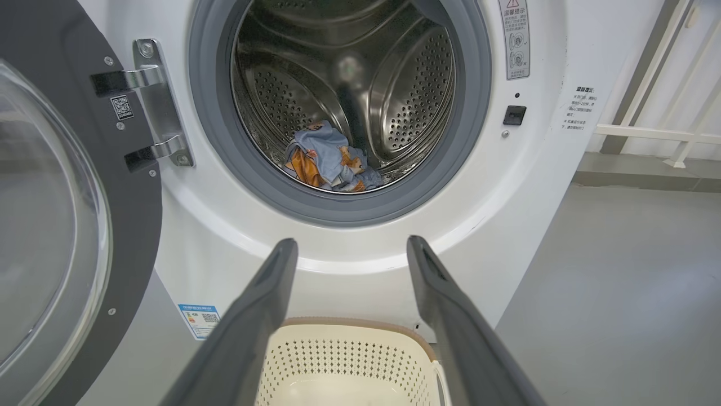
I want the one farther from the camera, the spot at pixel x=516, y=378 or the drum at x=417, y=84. the drum at x=417, y=84
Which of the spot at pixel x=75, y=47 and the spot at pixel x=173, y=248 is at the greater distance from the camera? the spot at pixel x=173, y=248
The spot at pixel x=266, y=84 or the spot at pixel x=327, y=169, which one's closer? the spot at pixel x=327, y=169
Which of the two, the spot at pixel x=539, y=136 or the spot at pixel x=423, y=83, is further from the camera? the spot at pixel x=423, y=83
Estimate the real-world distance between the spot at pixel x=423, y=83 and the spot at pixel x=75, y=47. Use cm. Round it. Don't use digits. fifty-two centimetres
